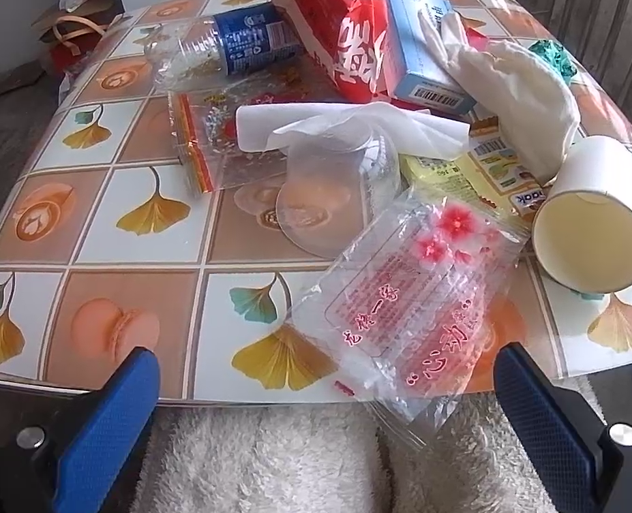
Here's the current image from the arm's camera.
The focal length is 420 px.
At which pixel can you see a yellow wrapper, and how far away, in millimeters? Write "None" for anything that's not in the picture.
x=489, y=172, 260 millimeters
What's the length of the vector from pixel x=307, y=326 to pixel x=446, y=368, in millimeters? Leave out the unit.
73
